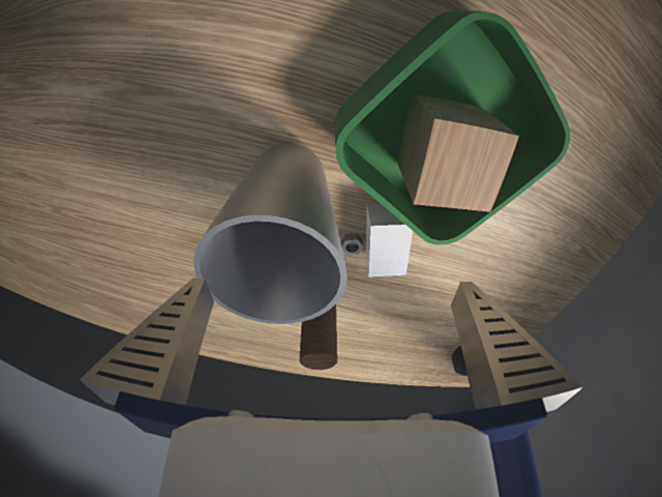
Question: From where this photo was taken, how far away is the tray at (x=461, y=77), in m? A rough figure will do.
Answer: 0.17m

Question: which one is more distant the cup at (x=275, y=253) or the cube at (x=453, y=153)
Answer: the cup

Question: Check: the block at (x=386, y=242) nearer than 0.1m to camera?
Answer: no

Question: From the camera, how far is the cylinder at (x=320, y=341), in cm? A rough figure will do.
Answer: 22cm

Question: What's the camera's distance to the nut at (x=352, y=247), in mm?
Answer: 262mm

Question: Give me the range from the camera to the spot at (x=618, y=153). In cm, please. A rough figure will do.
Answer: 19cm

